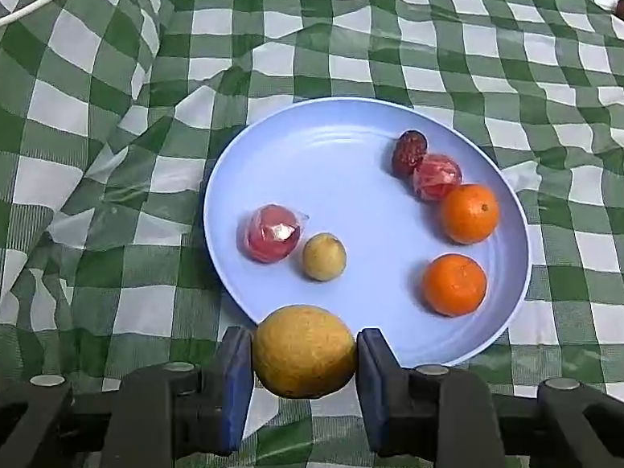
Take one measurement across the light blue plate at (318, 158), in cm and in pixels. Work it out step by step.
Actual size ≈ 19.9 cm
Edges: (209, 179), (529, 272)
Size in the image = √((529 - 209)² + (272 - 179)²) = 333 px
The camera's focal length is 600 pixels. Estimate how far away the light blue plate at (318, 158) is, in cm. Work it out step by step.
Depth = focal length · actual size / size in the image = 600 · 19.9 / 333 = 35.9 cm
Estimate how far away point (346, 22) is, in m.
0.486
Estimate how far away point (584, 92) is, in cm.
48.5
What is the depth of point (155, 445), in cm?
7.4
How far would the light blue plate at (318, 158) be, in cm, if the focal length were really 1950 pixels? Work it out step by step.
Depth = focal length · actual size / size in the image = 1950 · 19.9 / 333 = 116.5 cm
